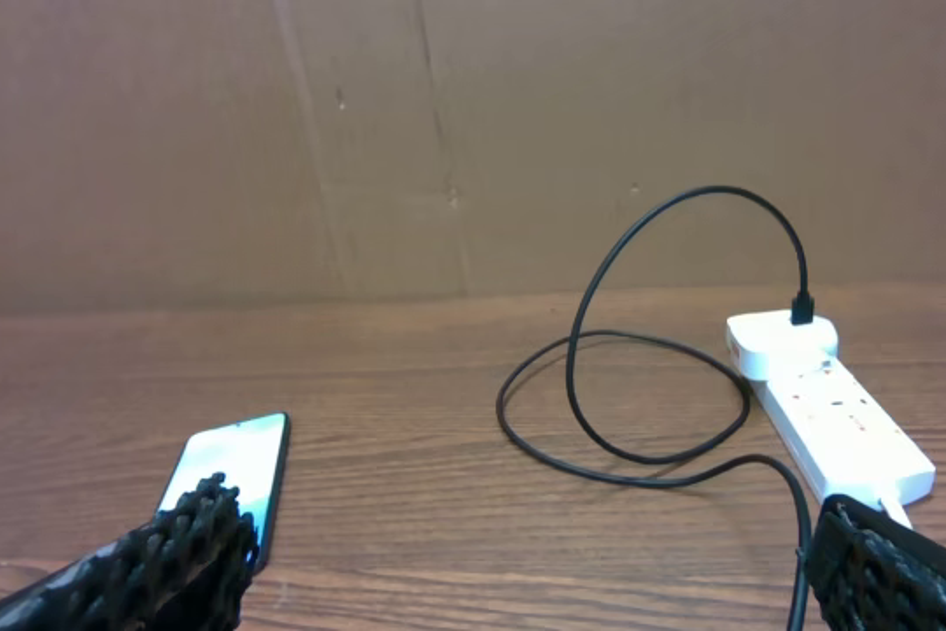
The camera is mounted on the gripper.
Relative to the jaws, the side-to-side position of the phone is 0.222 m left.
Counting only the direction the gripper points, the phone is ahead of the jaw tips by 0.261 m.
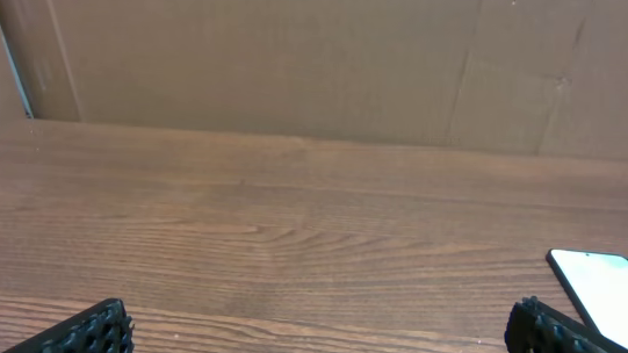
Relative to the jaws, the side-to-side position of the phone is 0.261 m right.
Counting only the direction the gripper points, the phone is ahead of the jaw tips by 0.171 m.
